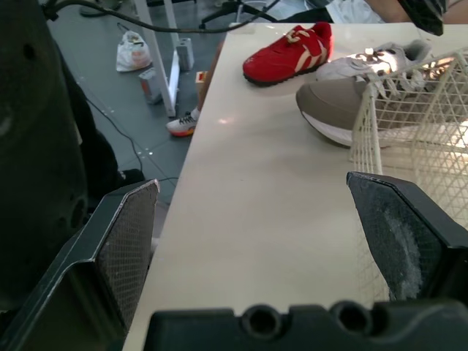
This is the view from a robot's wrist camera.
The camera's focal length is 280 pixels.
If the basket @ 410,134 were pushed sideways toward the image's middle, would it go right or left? left
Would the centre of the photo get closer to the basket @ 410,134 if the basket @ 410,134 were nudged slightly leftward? yes
